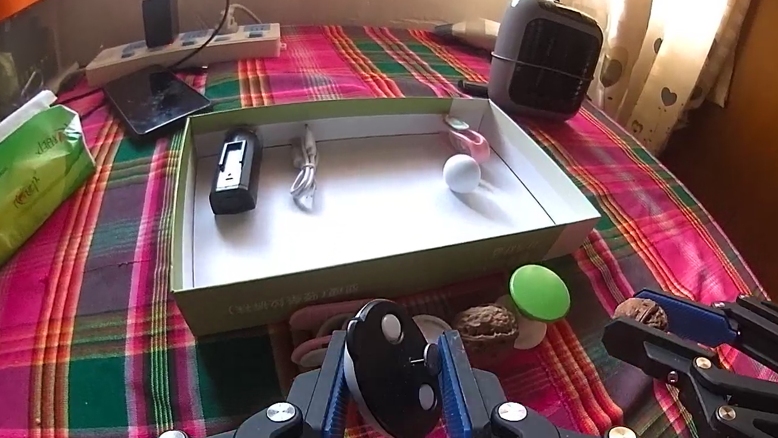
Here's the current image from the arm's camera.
open gripper how much for the white ball? Answer: The span of the white ball from edge to edge is 1.0 in.
How far does the black rectangular gadget @ (151, 102) sit from the white ball @ (462, 172)? Answer: In the real scene, the white ball @ (462, 172) and the black rectangular gadget @ (151, 102) are separated by 11.1 in, point to point.
